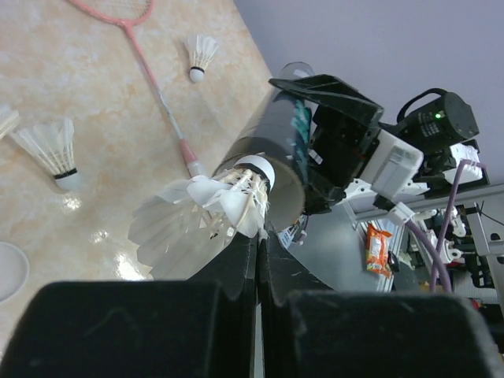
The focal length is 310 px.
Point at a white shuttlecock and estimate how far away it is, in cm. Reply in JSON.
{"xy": [183, 226], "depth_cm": 13.8}
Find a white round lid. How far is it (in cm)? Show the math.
Location: (14, 265)
Opposite edges: (14, 246), (14, 294)
Size in pixels = 294 - 246 = 48 px
Actual size ≈ 5.1 cm
Depth = focal length · actual size / size in pixels = 310 · 5.1 / 48 = 32.9 cm
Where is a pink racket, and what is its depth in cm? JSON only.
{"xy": [124, 13], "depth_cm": 51.5}
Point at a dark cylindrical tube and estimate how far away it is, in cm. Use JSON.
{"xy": [276, 134], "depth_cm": 23.2}
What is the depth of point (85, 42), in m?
0.453
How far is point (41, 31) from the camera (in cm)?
41.0
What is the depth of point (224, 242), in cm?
13.2
